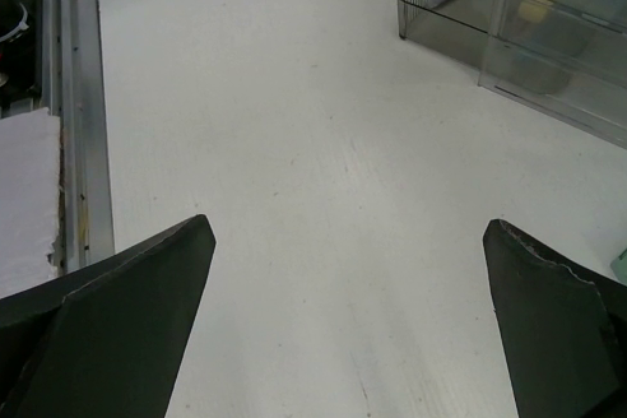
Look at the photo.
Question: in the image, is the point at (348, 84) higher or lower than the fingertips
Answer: higher

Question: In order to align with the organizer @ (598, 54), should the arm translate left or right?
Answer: right

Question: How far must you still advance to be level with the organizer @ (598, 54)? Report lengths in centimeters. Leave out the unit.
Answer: 22.5

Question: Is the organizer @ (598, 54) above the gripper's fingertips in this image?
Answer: yes

